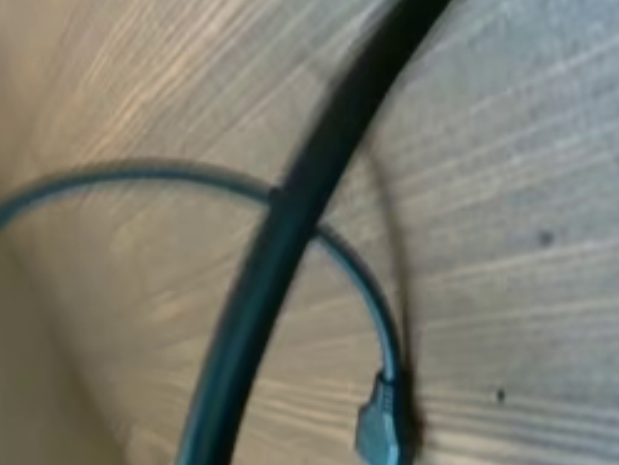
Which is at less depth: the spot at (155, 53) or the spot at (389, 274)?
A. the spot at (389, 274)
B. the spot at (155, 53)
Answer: A
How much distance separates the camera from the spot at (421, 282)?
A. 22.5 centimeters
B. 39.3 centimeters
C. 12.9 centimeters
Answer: A
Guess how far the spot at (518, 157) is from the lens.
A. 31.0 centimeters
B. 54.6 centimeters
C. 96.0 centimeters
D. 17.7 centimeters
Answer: D
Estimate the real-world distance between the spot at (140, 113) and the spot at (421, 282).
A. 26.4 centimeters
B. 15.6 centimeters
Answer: B
